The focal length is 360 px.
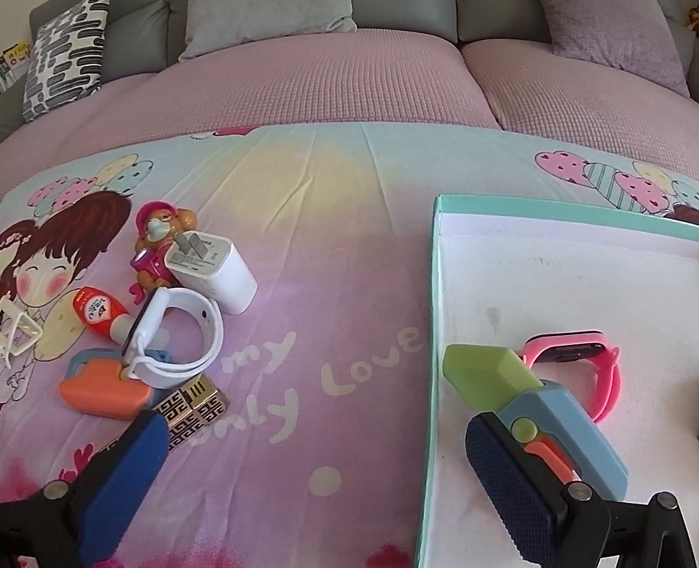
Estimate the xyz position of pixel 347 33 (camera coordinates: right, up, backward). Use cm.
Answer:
(1.0, 51.7, -61.9)

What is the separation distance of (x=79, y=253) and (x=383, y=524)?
307mm

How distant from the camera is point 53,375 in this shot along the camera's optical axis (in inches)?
7.22

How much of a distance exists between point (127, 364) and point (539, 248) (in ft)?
0.834

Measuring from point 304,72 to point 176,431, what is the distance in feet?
1.628

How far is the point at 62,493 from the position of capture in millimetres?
52

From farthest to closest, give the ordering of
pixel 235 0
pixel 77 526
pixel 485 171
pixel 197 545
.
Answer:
pixel 235 0 > pixel 485 171 > pixel 197 545 > pixel 77 526

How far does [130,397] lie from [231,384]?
5.6 cm

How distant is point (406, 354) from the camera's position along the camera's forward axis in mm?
178

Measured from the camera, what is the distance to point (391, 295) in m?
0.202

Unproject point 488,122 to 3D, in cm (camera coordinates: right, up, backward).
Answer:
(17.5, 20.0, -39.5)

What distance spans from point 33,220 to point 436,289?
0.435m

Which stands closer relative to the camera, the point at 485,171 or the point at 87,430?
the point at 87,430

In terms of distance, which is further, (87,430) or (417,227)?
(417,227)

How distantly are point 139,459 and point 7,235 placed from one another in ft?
1.403

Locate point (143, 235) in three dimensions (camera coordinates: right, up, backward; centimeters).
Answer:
(-14.3, 3.7, -22.5)

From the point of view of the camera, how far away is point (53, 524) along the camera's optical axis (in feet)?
0.139

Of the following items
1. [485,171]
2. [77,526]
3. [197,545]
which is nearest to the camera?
[77,526]

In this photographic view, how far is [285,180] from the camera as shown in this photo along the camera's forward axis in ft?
0.912

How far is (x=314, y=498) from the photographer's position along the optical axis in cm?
13.8

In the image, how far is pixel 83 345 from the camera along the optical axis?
19.8 cm

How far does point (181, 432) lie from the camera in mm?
152

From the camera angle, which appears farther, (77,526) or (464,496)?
(464,496)
